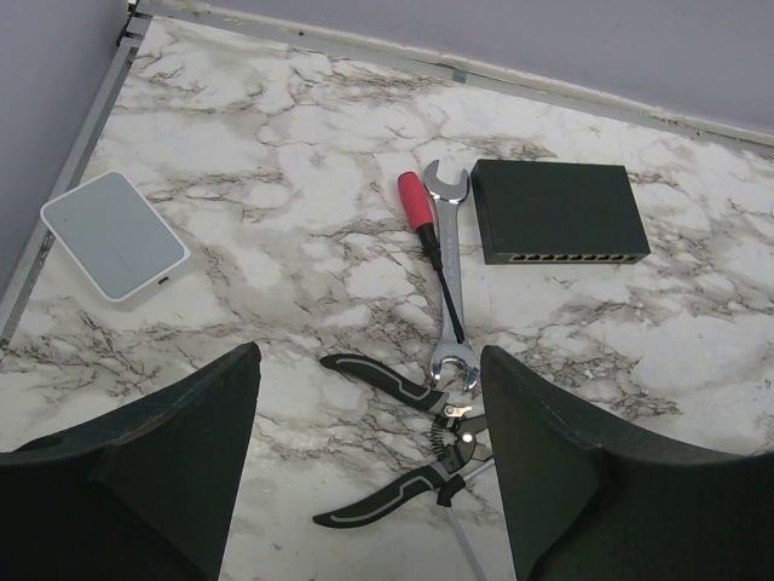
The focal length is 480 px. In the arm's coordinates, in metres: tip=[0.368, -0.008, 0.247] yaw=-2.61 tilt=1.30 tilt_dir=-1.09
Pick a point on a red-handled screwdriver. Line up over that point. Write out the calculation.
Red-handled screwdriver: at (413, 190)
Going straight down, the gripper lands at: (326, 443)
Gap right in the picture ≈ 0.065 m
Gap up in the picture ≈ 0.221 m
Picture right, in the arm's axes = (cos(yaw), sin(yaw)) = (cos(-2.61), sin(-2.61)) = (-0.862, -0.507)
Picture up, in the arm's axes = (-sin(yaw), cos(yaw)) = (0.507, -0.862)
Move = gap right * picture right + gap up * picture up = 0.065 * (-0.862, -0.507) + 0.221 * (0.507, -0.862) = (0.056, -0.223) m
Target = tip + move = (0.368, -0.008) + (0.056, -0.223) = (0.424, -0.231) m
Distance to move = sqrt(0.056^2 + (-0.223)^2) = 0.230 m
Lined up already (within 0.02 m)? 0.230 >= 0.02, so no
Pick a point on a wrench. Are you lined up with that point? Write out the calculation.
Wrench: at (448, 194)
Going straight down, the gripper lands at: (326, 443)
Gap right in the picture ≈ 0.102 m
Gap up in the picture ≈ 0.228 m
Picture right, in the arm's axes = (cos(yaw), sin(yaw)) = (cos(-2.61), sin(-2.61)) = (-0.862, -0.507)
Picture up, in the arm's axes = (-sin(yaw), cos(yaw)) = (0.507, -0.862)
Move = gap right * picture right + gap up * picture up = 0.102 * (-0.862, -0.507) + 0.228 * (0.507, -0.862) = (0.028, -0.248) m
Target = tip + move = (0.368, -0.008) + (0.028, -0.248) = (0.396, -0.256) m
Distance to move = sqrt(0.028^2 + (-0.248)^2) = 0.250 m
Lined up (within 0.02 m)? 0.250 >= 0.02, so no
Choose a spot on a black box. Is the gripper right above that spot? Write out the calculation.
Black box: at (544, 212)
Going straight down, the gripper lands at: (326, 443)
Gap right in the picture ≈ 0.188 m
Gap up in the picture ≈ 0.206 m
Picture right, in the arm's axes = (cos(yaw), sin(yaw)) = (cos(-2.61), sin(-2.61)) = (-0.862, -0.507)
Picture up, in the arm's axes = (-sin(yaw), cos(yaw)) = (0.507, -0.862)
Move = gap right * picture right + gap up * picture up = 0.188 * (-0.862, -0.507) + 0.206 * (0.507, -0.862) = (-0.058, -0.273) m
Target = tip + move = (0.368, -0.008) + (-0.058, -0.273) = (0.310, -0.281) m
Distance to move = sqrt((-0.058)^2 + (-0.273)^2) = 0.279 m
Lined up (within 0.02 m)? 0.279 >= 0.02, so no
